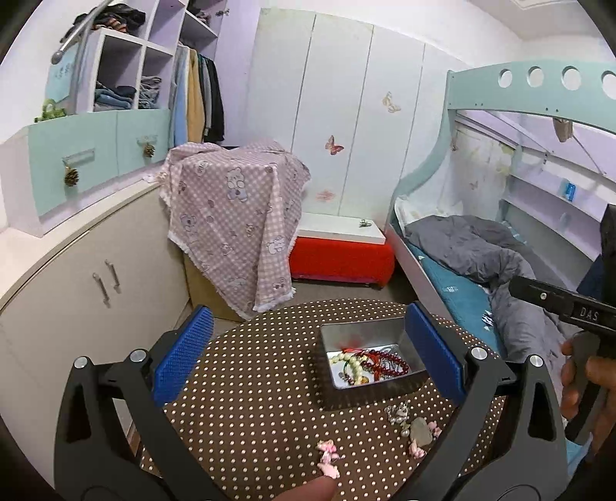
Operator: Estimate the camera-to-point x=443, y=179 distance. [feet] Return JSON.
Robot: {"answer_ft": 5}
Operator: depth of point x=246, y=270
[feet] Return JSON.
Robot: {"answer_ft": 3}
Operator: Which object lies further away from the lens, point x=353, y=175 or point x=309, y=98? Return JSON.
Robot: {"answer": "point x=353, y=175"}
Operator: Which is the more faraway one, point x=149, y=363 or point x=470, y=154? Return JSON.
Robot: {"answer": "point x=470, y=154"}
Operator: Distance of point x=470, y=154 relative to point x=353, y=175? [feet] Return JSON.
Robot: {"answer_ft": 3}
